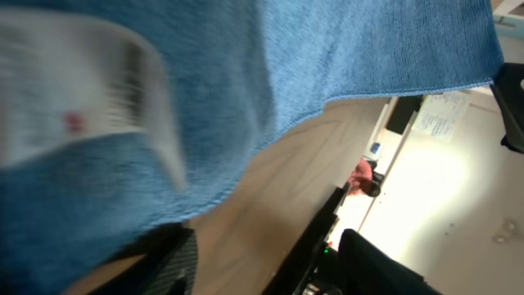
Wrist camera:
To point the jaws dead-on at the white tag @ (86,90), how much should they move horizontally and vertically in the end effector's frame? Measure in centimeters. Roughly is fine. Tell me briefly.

You'd go 3 cm left and 6 cm up.

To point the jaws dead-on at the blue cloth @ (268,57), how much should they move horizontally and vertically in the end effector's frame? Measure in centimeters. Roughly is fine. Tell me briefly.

You'd go 0 cm right and 6 cm up.

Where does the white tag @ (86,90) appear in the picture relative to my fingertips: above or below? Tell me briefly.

The white tag @ (86,90) appears above the fingertips in the picture.

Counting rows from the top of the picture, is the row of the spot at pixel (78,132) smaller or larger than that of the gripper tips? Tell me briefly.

The row number is smaller for the spot at pixel (78,132).

